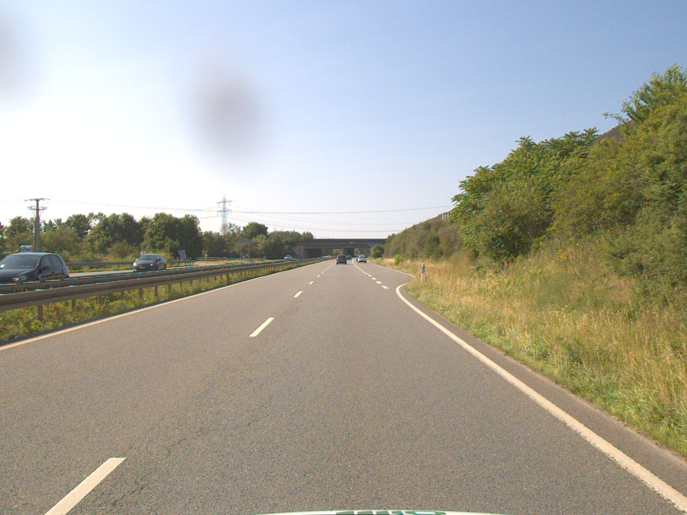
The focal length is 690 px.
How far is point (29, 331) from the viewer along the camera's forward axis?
13520 millimetres

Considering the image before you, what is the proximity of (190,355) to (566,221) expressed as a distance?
1818cm

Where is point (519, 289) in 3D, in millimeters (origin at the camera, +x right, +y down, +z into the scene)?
(5620, 989, 22101)

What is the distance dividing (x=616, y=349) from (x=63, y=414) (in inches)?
270

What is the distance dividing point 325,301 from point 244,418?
53.9ft

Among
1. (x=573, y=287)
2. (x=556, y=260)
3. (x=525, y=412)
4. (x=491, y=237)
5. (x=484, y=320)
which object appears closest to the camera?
(x=525, y=412)

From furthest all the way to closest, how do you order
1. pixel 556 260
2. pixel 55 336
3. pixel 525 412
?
pixel 556 260 > pixel 55 336 > pixel 525 412

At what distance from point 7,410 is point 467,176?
41439mm

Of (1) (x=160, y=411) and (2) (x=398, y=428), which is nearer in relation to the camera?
(2) (x=398, y=428)

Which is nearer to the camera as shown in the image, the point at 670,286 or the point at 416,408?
the point at 416,408

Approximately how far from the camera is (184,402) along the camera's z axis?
7260 mm

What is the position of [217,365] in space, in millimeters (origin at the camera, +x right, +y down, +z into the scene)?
(-1747, 1430, 9632)

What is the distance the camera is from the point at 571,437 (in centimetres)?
597

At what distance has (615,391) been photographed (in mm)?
7336

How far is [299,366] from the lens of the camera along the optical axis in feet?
31.6

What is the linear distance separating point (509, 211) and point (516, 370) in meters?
23.6

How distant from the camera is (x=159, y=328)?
565 inches

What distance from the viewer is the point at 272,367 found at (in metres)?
9.52

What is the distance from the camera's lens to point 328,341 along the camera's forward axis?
12411 mm

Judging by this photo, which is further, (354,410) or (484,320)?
(484,320)

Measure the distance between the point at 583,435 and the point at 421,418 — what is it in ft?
4.87

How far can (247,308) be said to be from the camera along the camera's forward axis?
19.7m

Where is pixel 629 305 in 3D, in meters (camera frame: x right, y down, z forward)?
(6.03, 0.96, 14.55)
